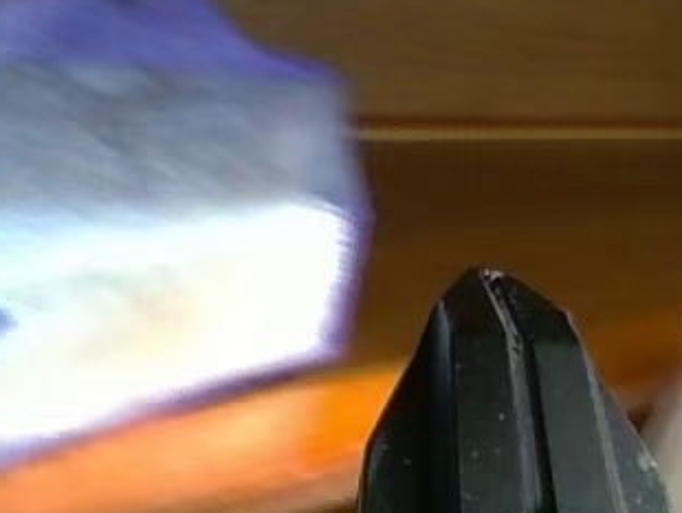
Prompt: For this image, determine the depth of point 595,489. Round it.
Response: 7 cm.

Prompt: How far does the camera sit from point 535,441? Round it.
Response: 7 cm.

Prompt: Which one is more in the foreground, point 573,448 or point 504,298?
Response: Point 573,448.

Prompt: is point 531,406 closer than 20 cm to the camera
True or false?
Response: True.

